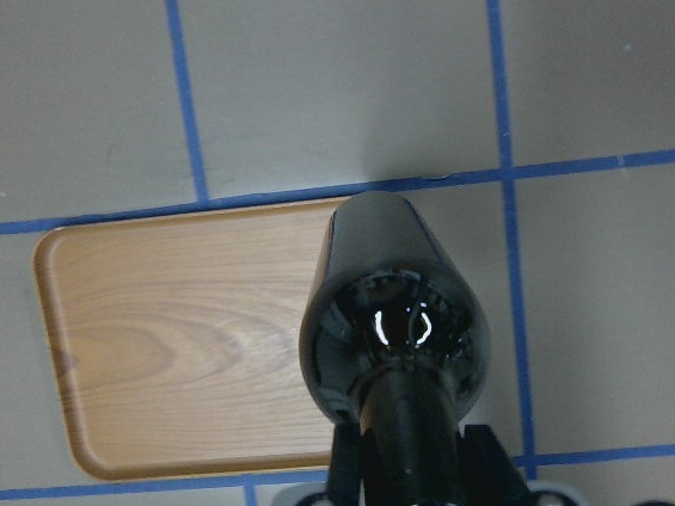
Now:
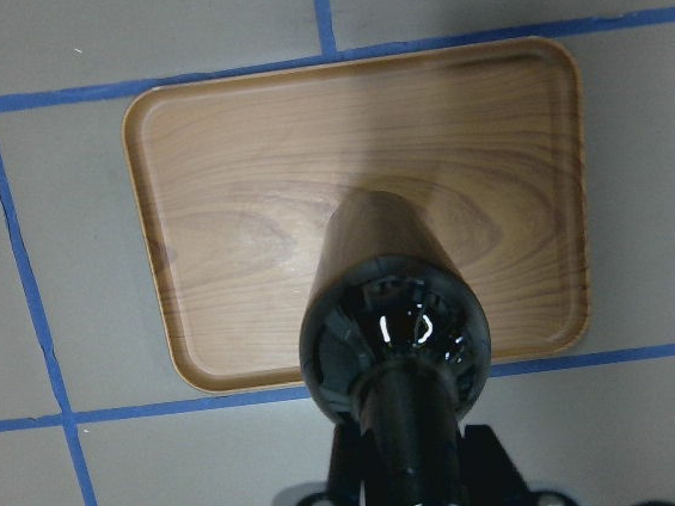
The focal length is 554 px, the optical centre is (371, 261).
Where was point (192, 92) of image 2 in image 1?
[91, 230]
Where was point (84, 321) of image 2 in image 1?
[0, 414]
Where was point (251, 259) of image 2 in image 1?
[138, 367]
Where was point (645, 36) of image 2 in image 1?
[468, 192]
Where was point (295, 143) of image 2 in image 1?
[175, 273]
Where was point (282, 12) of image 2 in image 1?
[164, 168]
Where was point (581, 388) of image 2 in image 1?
hidden
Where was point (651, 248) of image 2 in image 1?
hidden
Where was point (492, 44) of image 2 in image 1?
[337, 197]
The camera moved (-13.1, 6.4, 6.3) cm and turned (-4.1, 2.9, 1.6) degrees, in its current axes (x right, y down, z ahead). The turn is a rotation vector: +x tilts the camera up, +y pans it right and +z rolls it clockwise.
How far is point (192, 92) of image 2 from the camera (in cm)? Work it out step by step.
Same point in image 1: (91, 230)
Lens distortion: small
Corrected for the turn = (91, 230) rotated by (4.1, -2.9, -1.6) degrees = (52, 197)
Parallax in x = 52 − 192 = -140 px
Pixels from centre = 52 − 371 = -319 px
Depth = (focal length × move right − pixels from centre × move ahead) ÷ parallax = (554 × (-13.1) − (-319) × 6.3) ÷ (-140) = (-7257.4 − (-2009.7)) ÷ (-140) = -5247.7 ÷ (-140) = 37.5 cm
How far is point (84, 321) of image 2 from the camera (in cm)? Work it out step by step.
Same point in image 1: (0, 414)
Lens distortion: small
Corrected for the turn = (0, 414) rotated by (4.1, -2.9, -1.6) degrees = (-31, 388)
Parallax in x = -31 − 84 = -115 px
Pixels from centre = -31 − 371 = -402 px
Depth = (focal length × move right − pixels from centre × move ahead) ÷ parallax = (554 × (-13.1) − (-402) × 6.3) ÷ (-115) = (-7257.4 − (-2532.6)) ÷ (-115) = -4724.8 ÷ (-115) = 41.1 cm
